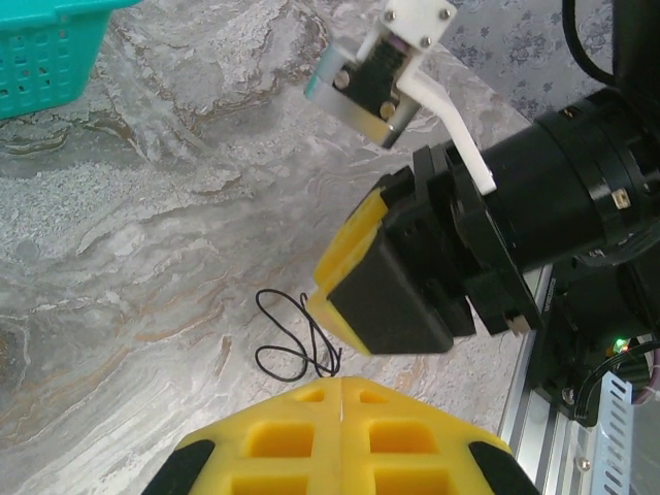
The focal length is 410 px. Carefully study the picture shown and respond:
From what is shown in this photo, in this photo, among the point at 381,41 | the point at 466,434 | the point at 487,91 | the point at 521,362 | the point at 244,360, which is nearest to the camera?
the point at 466,434

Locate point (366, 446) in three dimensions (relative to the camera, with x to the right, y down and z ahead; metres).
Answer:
(0.005, 0.031, 0.063)

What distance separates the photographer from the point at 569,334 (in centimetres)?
35.7

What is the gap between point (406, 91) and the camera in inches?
5.36

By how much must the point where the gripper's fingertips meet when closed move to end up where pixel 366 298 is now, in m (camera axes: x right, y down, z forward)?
(0.012, -0.014, 0.073)

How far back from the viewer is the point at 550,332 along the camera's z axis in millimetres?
351

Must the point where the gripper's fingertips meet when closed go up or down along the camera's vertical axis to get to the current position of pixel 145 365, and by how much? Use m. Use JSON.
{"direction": "down", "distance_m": 0.030}

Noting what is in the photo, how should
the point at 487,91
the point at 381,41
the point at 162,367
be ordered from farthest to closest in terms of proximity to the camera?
the point at 487,91 → the point at 162,367 → the point at 381,41

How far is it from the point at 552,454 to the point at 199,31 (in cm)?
45.0

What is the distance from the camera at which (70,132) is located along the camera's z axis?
261 millimetres

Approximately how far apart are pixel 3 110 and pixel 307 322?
8.72 inches

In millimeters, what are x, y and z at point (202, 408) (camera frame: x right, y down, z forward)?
(-74, 90, 225)

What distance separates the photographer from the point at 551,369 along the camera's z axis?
1.098ft

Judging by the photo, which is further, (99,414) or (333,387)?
(99,414)

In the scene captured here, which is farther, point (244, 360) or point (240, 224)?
point (240, 224)

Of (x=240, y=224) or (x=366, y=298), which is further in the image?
(x=240, y=224)

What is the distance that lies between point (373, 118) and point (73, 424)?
0.203 meters

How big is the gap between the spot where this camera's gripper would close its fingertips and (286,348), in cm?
17.2

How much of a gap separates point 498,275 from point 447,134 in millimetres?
329

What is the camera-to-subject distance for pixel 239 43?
1.181 ft

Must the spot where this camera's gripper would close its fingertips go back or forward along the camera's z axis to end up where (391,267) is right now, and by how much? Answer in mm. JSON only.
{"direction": "forward", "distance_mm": 63}

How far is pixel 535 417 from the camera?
0.320 meters

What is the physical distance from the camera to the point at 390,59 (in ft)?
0.431

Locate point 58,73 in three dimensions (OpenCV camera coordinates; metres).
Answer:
(-0.158, -0.100, 0.229)

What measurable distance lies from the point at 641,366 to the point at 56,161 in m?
0.533

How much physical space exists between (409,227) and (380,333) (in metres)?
0.050

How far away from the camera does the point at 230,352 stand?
0.244 meters
